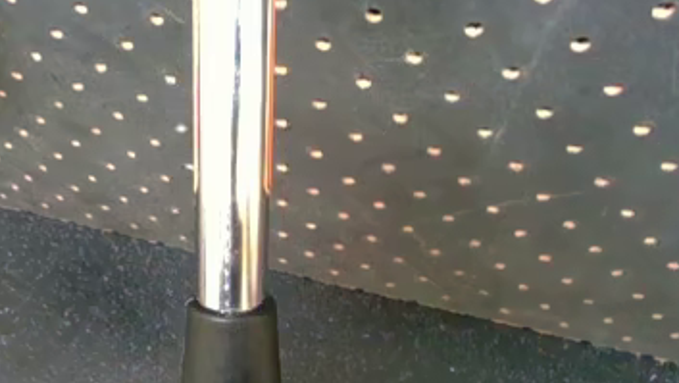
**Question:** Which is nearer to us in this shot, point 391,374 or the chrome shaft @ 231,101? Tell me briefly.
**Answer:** That's the chrome shaft @ 231,101.

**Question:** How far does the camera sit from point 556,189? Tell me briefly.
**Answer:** Its depth is about 22.0 cm.

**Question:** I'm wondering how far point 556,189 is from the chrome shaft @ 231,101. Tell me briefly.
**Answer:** ~16.4 cm

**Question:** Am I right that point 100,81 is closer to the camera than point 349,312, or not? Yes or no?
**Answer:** yes

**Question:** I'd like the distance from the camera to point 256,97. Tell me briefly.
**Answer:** Looks like 7.9 cm.

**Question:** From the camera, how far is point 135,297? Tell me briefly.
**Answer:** I'd estimate 30.5 cm.

